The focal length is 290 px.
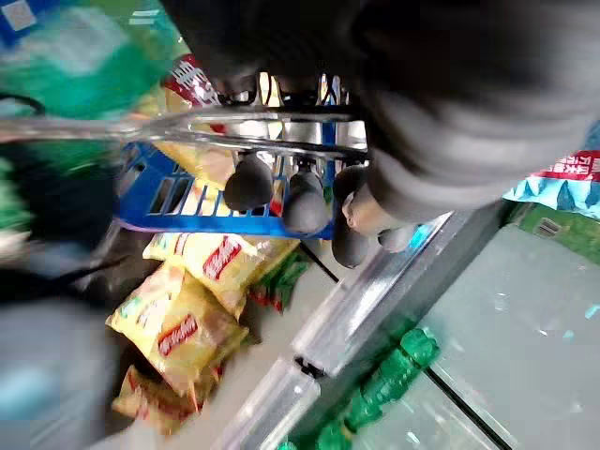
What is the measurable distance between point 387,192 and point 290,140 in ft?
0.19

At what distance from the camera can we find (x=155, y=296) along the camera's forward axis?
23.08 inches

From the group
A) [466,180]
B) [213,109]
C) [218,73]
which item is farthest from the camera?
[213,109]

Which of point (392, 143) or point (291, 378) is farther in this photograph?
point (291, 378)

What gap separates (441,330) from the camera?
1.589 feet

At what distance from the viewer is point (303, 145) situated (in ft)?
0.37

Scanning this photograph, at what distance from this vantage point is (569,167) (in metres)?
0.28

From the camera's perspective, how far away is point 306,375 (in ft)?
0.90

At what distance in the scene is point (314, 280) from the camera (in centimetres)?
63.0

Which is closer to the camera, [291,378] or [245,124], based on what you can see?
[245,124]

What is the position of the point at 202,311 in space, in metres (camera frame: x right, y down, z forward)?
(-0.214, 0.139, 0.592)

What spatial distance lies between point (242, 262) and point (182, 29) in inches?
20.57

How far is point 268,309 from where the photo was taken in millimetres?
664

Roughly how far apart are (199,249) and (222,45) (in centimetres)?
54.1

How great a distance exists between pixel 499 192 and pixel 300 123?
7.1 centimetres

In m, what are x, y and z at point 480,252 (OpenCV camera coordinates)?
(0.288, 0.015, 0.487)

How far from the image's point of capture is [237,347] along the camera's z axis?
2.186 feet
